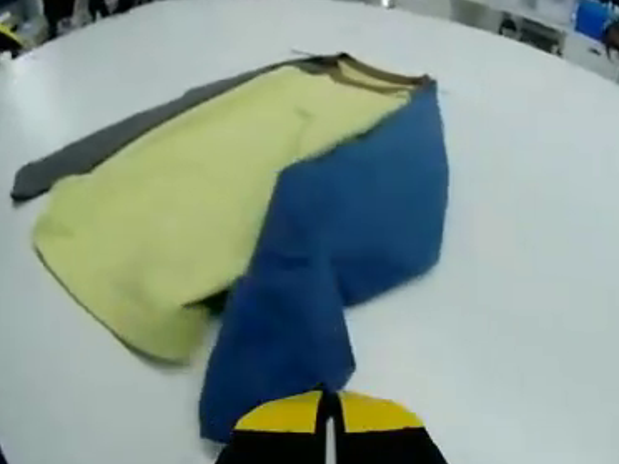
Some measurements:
Along the viewing direction, how far away is the spot at pixel (586, 203)? In centimetres, please. Tell me briefly.
Close to 25.5 centimeters.

Determine the distance from the blue sleeve seen at (336, 230) to the spot at pixel (500, 17). In centimetres, please. Tell me briefly.
Straight line: 468.5 centimeters.

Find out if the blue sleeve seen at (336, 230) is farther than 10 centimeters from the camera
Yes or no?
yes

Guess how far the spot at pixel (500, 17) is from the lens. In centimetres, please. Answer in a sentence.
It's roughly 329.3 centimeters from the lens.

From the camera's point of view, is the spot at pixel (573, 202) or the spot at pixel (198, 55) farther away? Answer in a sentence.
The spot at pixel (198, 55) is further away.

Is the gap between the camera and the spot at pixel (450, 198) smaller than 34 centimeters? Yes or no?
yes

Let me know the depth of the spot at pixel (90, 320). In centimetres, please. Answer in a sentence.
It's roughly 18.7 centimeters from the lens.

